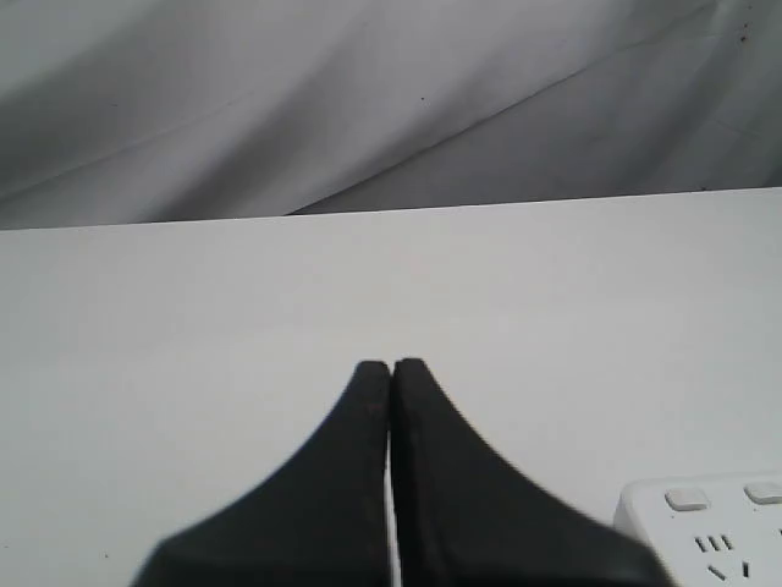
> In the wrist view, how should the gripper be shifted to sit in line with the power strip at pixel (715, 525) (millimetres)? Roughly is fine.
150 to the right / 140 down
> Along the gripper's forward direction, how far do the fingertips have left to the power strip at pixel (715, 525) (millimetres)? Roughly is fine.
122
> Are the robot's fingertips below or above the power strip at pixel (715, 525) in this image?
above
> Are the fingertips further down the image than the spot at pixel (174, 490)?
no
